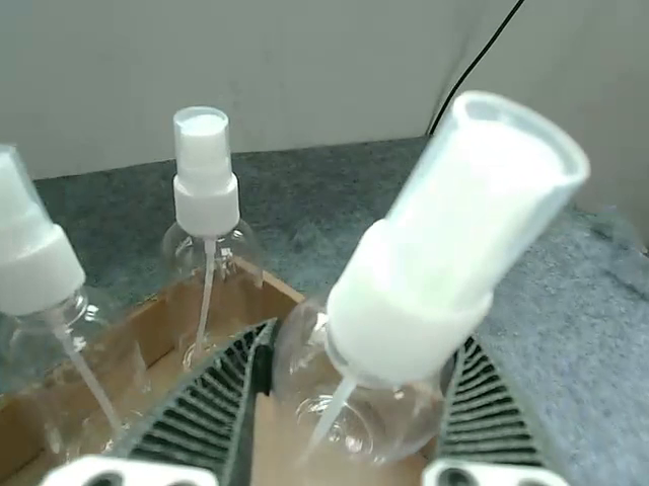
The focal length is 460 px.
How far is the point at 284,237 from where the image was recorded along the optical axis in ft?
1.071

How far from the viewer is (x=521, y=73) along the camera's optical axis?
1.482 ft

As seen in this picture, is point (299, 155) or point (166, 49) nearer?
point (166, 49)

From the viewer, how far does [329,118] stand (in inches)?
16.02

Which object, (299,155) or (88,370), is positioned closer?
(88,370)

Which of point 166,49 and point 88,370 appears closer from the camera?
point 88,370

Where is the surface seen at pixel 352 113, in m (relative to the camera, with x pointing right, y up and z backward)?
(0.015, 0.118, -0.413)

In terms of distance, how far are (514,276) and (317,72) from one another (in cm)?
22.1

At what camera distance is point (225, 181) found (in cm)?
15.8

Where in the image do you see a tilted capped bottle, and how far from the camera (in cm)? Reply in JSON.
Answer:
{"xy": [355, 410], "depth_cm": 10.4}

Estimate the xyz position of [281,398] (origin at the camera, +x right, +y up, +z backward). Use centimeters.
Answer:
(-1.3, -3.8, -11.2)

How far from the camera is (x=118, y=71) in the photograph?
312mm

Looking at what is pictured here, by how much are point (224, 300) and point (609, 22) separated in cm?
47.4

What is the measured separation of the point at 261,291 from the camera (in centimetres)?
22.0

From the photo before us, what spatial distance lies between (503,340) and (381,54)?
0.820ft

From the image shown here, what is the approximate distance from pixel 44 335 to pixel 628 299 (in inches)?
13.70

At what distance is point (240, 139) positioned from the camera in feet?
1.267

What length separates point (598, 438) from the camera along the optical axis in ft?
0.791
